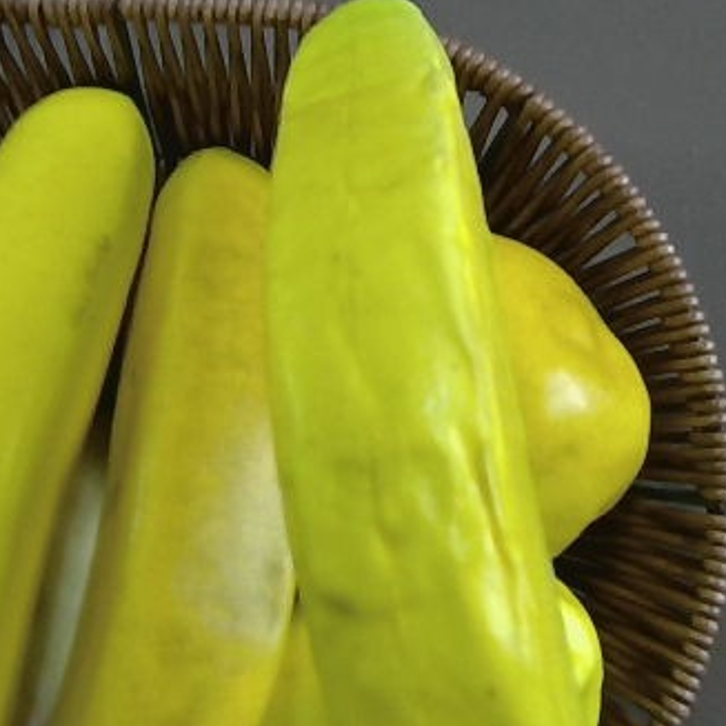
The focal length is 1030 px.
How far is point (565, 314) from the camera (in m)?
0.22
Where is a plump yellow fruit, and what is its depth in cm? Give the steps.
Position in the image: (400, 445)
Edges: (278, 437), (513, 390)
Span in the image = sqrt((513 - 278)^2 + (437 - 390)^2) = 240 px
Physical span: about 3.0 cm
Distance from the camera = focal length * physical span / span in the image = 1030 * 3.0 / 240 = 12.9 cm
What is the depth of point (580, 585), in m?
0.25
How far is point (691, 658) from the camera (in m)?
0.23
